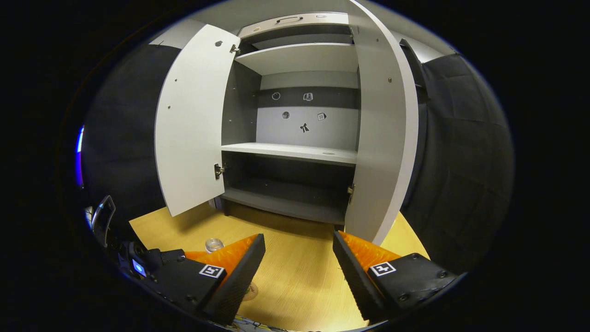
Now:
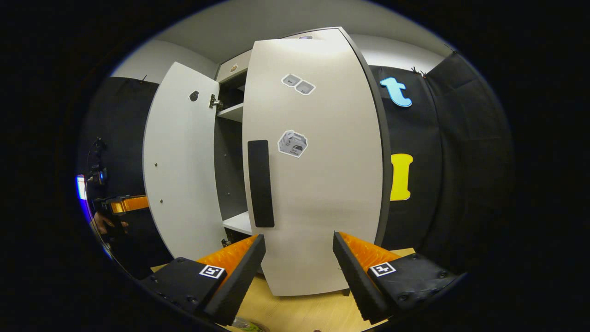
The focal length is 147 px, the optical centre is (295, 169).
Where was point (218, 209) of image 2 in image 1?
[219, 135]
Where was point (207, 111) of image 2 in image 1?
[227, 55]
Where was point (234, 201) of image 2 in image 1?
[234, 132]
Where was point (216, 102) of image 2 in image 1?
[236, 49]
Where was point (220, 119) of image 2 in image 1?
[236, 63]
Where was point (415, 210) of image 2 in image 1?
hidden
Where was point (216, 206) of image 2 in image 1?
[218, 131]
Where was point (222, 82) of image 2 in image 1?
[243, 38]
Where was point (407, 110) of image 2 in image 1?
hidden
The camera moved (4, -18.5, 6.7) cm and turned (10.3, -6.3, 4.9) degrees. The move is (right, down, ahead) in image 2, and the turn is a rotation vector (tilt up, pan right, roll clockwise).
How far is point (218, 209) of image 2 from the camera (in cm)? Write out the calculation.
Match in image 1: (219, 135)
Lens distortion: too large to triangulate
Depth ≈ 43.5 cm
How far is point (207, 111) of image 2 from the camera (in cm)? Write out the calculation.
Match in image 1: (227, 55)
Lens distortion: too large to triangulate
Depth ≈ 39.0 cm
